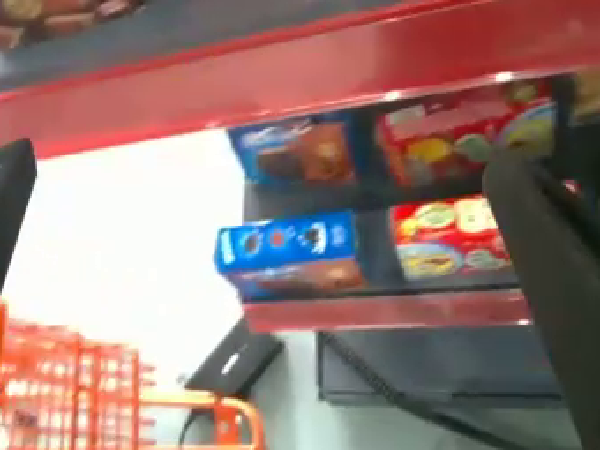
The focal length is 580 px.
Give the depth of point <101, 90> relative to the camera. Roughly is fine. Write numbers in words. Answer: twenty-six centimetres
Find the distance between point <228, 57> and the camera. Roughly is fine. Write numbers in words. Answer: twenty-four centimetres
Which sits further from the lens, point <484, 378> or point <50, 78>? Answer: point <484, 378>
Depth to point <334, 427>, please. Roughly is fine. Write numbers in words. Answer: one hundred centimetres
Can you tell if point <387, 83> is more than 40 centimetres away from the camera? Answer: no
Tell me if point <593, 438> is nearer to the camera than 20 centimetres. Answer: yes
